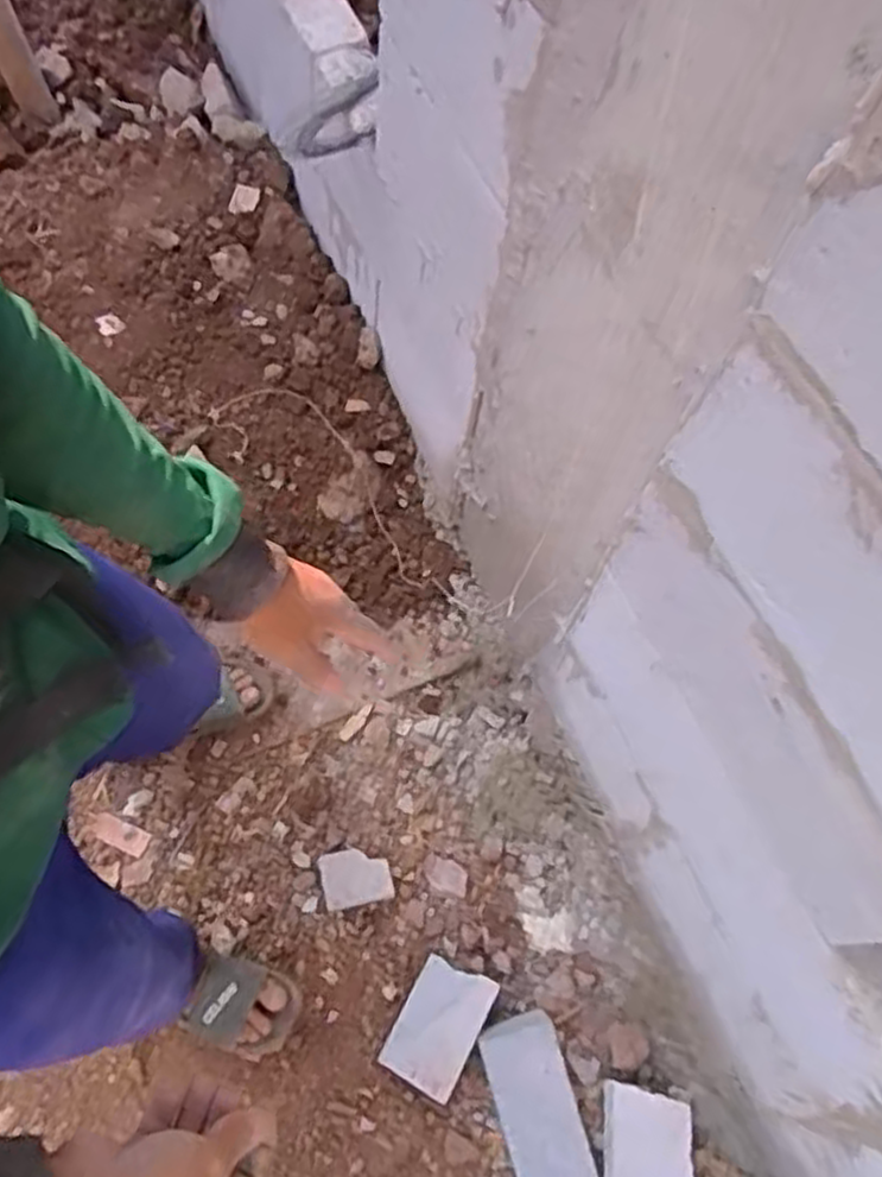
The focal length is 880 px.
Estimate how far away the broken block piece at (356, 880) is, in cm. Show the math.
Endpoints: (320, 887), (391, 871)
Real size ~ 10.8 cm
Apparent size = sqrt((391 - 320)**2 + (887 - 871)**2) = 73 px
Depth = focal length * real size / apparent size = 880 * 10.8 / 73 = 130.2 cm
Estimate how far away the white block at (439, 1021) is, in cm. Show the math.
Endpoints: (484, 976), (426, 1099)
Real size ~ 18.8 cm
Apparent size = sqrt((484 - 426)**2 + (1099 - 976)**2) = 136 px
Depth = focal length * real size / apparent size = 880 * 18.8 / 136 = 121.6 cm
